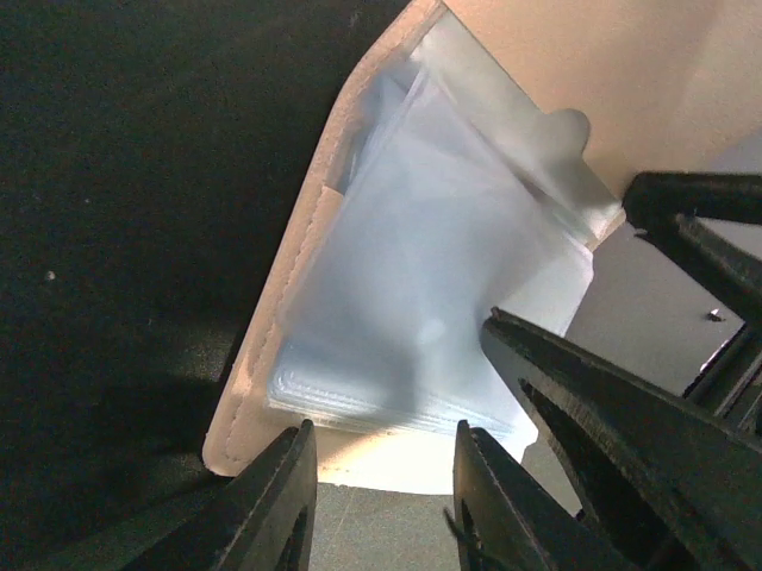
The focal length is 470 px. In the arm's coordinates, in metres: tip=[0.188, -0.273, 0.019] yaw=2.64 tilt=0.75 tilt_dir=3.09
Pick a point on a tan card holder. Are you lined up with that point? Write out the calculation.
Tan card holder: pixel (357, 143)
Going straight down, the gripper lands at: (362, 436)
Error right in the image ≈ -0.002 m
Error up in the image ≈ 0.062 m
Image right, in the arm's axes = (cos(yaw), sin(yaw)) = (cos(2.64), sin(2.64)) = (-0.877, 0.481)
Image up, in the arm's axes = (-sin(yaw), cos(yaw)) = (-0.481, -0.877)
Move = error right × image right + error up × image up = -0.002 × (-0.877, 0.481) + 0.062 × (-0.481, -0.877) = (-0.028, -0.055) m
Goal = tip + move = (0.188, -0.273) + (-0.028, -0.055) = (0.160, -0.328) m
Distance to move = √((-0.028)² + (-0.055)²) = 0.062 m
Lined up (within 0.02 m)? 0.062 ≥ 0.02, so no
